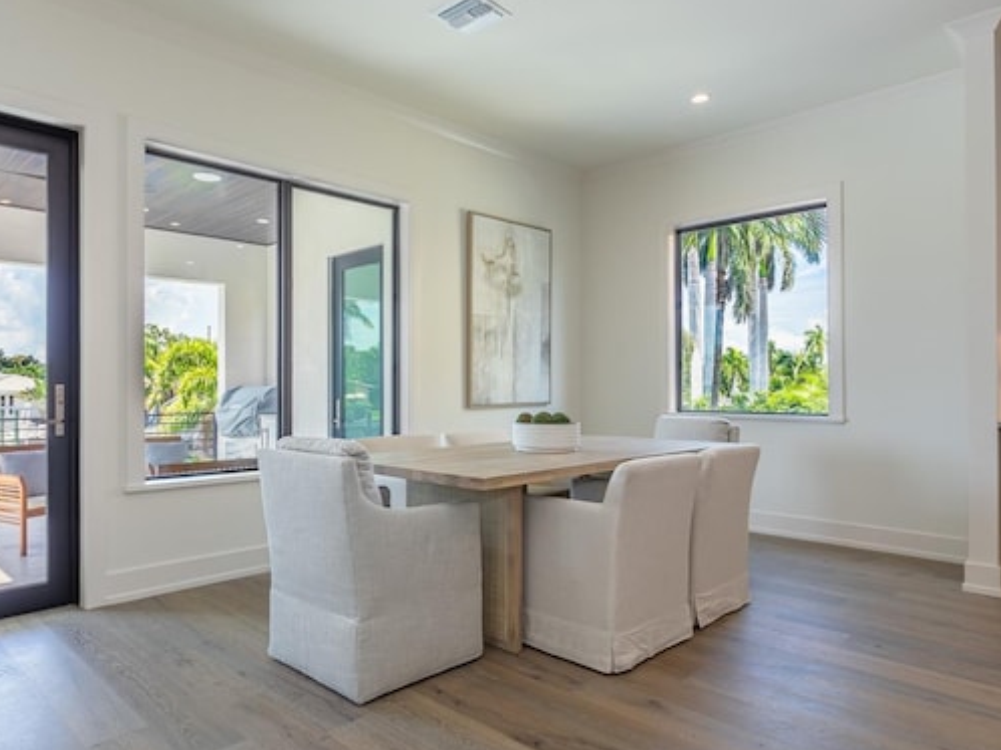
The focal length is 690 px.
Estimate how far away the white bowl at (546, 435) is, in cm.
308.0
